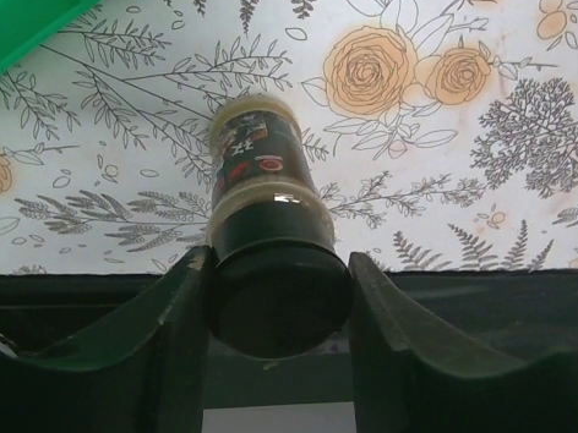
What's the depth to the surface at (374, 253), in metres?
approximately 0.265 m

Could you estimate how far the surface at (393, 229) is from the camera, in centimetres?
approximately 25.6 cm

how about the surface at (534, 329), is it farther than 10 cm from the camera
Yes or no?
yes

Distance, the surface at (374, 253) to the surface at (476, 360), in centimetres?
approximately 19.8 cm

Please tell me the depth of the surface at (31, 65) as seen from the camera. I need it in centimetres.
approximately 18.3 cm

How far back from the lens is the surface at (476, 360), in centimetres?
approximately 6.8 cm

